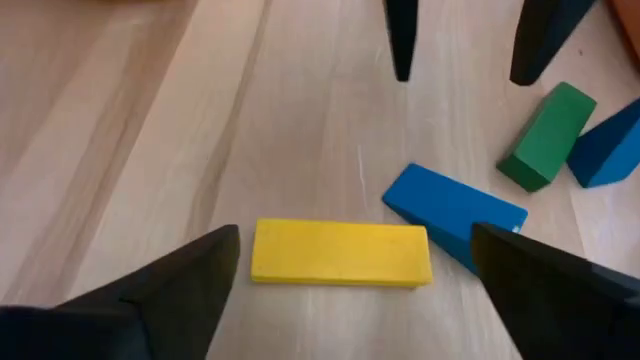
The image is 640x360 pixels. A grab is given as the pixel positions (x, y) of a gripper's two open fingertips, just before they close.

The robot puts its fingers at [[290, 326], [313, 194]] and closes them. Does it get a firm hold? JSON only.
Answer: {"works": true}

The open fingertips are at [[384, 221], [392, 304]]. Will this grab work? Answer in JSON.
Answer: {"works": true}

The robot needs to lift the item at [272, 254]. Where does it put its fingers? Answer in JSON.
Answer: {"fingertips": [[338, 314], [339, 206]]}

